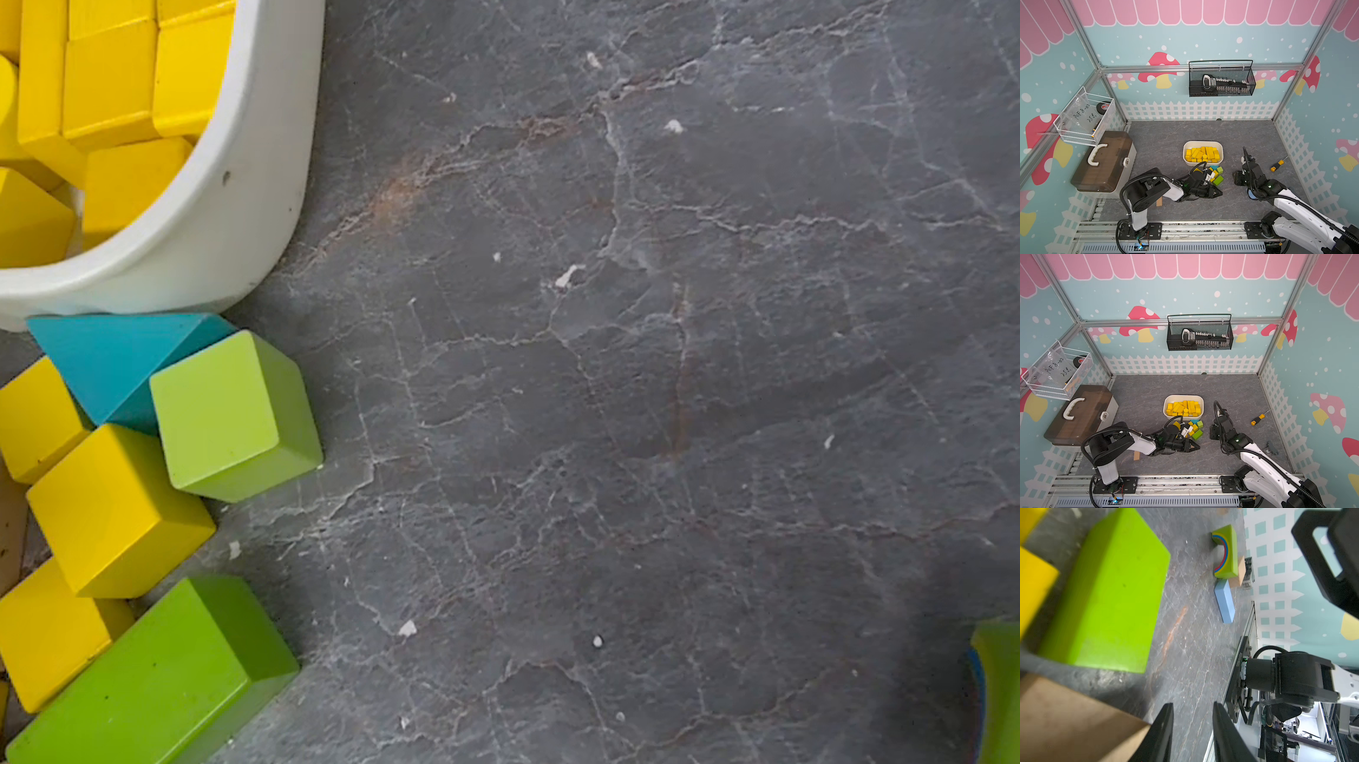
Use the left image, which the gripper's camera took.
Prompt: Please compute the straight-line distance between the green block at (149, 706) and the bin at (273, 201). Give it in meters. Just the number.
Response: 0.120

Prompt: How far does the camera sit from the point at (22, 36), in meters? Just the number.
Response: 0.229

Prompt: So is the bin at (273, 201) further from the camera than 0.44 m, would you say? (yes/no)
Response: no

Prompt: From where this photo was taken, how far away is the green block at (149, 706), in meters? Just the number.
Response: 0.174

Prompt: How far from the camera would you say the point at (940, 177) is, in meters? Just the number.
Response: 0.209

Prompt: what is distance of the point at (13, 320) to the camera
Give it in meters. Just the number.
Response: 0.209

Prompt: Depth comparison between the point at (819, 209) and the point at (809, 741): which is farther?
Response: point at (819, 209)

